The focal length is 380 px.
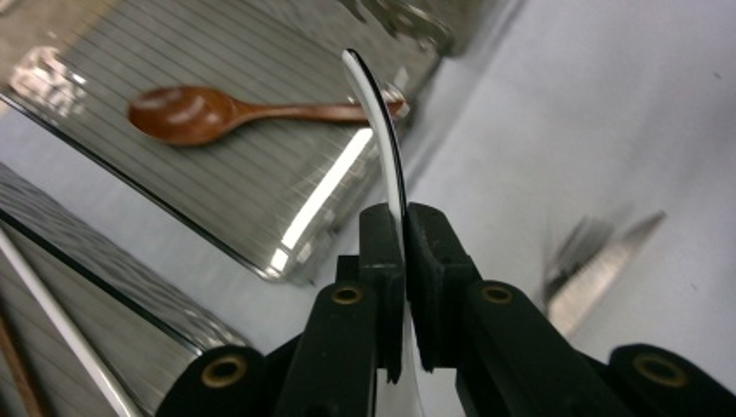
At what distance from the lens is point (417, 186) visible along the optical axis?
0.251 meters

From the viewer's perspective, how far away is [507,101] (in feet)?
0.882

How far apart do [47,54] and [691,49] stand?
0.472 m

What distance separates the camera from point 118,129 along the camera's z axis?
0.827ft

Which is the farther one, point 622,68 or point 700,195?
point 622,68

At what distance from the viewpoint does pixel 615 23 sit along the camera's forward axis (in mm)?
288

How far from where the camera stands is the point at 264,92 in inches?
10.33

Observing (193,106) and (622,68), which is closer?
(193,106)

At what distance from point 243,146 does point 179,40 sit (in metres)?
0.098

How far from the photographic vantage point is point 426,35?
0.912ft

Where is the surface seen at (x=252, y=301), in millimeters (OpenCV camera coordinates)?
(-70, 56, 230)

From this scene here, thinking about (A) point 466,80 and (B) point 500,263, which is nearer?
(B) point 500,263

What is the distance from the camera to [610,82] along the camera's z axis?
0.275m

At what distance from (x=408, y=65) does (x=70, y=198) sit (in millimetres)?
244

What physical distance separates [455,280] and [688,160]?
28.5 centimetres

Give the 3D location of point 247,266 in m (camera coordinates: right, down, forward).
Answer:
(-0.075, 0.036, 0.234)

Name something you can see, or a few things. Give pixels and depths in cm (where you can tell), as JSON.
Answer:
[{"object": "wooden spoon", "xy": [235, 110], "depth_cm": 24.4}, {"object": "thin white spoon", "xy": [382, 131]}]

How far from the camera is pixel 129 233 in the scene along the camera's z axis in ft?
0.777
